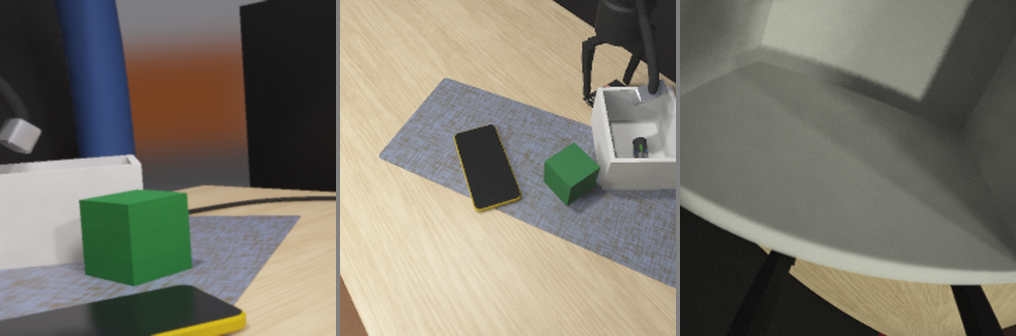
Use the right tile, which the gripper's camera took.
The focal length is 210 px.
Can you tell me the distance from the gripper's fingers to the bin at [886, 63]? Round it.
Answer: ~0.08 metres
